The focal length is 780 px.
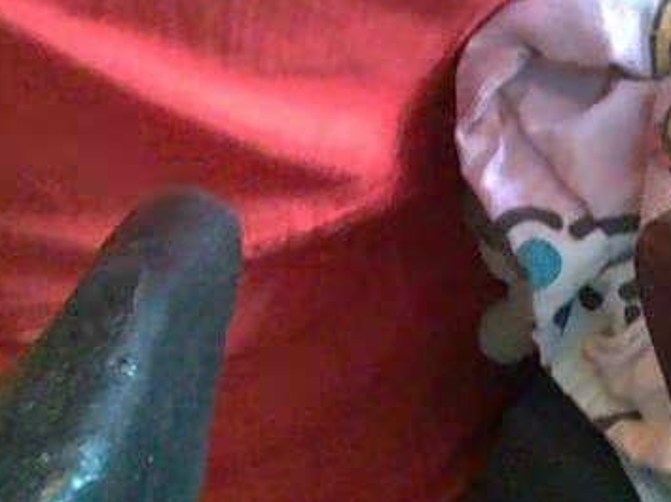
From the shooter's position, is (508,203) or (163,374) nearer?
(163,374)

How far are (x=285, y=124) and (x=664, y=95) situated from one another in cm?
19.3

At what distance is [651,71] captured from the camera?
14.88 inches

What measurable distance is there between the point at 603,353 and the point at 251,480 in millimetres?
240

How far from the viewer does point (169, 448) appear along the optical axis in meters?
0.073

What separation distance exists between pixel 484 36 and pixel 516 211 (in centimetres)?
9.6

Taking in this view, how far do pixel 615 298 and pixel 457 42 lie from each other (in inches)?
6.05

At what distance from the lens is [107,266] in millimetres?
79

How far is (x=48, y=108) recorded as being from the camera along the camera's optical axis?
221 mm

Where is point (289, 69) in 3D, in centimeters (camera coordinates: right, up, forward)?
(-1.7, 6.6, 27.5)

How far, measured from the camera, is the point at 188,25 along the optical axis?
222 millimetres

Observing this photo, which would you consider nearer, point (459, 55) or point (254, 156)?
point (254, 156)

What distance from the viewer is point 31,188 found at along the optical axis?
0.250 metres

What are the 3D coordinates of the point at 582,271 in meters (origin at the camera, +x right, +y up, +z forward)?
(0.125, -0.011, 0.382)

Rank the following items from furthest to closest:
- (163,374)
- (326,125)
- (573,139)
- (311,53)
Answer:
(573,139) → (326,125) → (311,53) → (163,374)

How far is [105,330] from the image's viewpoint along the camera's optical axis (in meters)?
0.069

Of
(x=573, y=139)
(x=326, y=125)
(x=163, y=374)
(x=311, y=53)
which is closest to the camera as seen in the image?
(x=163, y=374)

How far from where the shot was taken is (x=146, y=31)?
21.4cm

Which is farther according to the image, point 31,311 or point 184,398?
point 31,311

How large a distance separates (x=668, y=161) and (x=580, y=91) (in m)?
0.069

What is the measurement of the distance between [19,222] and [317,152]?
0.401 ft

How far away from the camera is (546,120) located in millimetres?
396

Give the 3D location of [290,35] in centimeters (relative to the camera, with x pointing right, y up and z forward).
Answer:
(-1.6, 7.4, 25.9)
